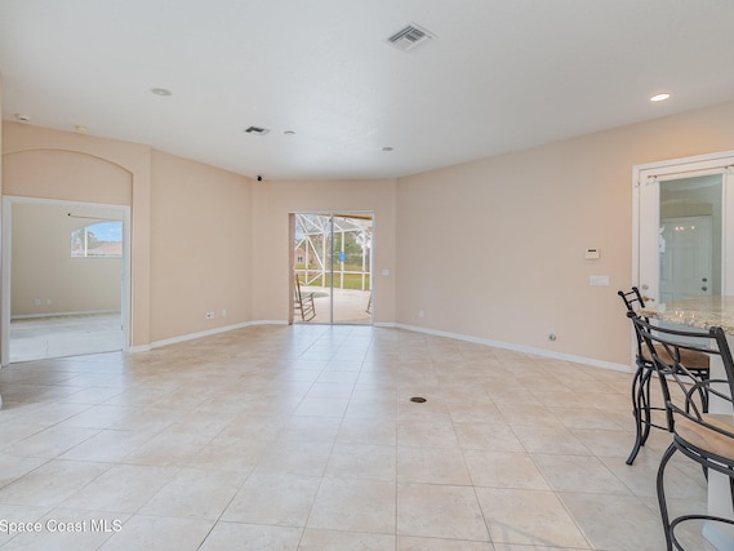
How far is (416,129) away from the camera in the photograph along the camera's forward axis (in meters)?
4.84

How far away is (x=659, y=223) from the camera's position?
454cm

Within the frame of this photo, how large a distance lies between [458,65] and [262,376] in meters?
3.77

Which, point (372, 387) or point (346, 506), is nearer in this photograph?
point (346, 506)

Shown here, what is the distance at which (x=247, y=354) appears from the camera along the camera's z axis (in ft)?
17.9

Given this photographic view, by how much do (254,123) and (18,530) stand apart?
4219 mm

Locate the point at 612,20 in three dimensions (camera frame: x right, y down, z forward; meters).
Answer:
(1.70, -1.78, 2.68)

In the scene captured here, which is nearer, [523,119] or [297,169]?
[523,119]

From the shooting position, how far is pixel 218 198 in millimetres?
6985

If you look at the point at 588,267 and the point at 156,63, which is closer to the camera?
the point at 156,63

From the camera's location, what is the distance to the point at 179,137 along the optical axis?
5.17m

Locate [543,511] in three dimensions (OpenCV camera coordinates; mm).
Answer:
(934, 1250, 2030)

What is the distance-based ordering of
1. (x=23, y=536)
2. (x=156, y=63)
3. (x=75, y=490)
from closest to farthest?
(x=23, y=536), (x=75, y=490), (x=156, y=63)

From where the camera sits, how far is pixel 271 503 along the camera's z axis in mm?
2049

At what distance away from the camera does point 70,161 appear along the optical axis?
4.97 m

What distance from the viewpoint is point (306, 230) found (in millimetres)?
8198

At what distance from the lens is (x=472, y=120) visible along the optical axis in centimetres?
453

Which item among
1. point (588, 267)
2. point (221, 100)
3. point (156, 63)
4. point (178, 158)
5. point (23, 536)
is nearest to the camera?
point (23, 536)

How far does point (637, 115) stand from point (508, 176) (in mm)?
1754

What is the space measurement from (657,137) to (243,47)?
4.63m

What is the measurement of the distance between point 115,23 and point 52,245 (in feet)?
26.8

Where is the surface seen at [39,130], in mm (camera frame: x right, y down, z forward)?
(-4116, -1814, 4664)

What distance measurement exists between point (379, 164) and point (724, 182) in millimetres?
4420
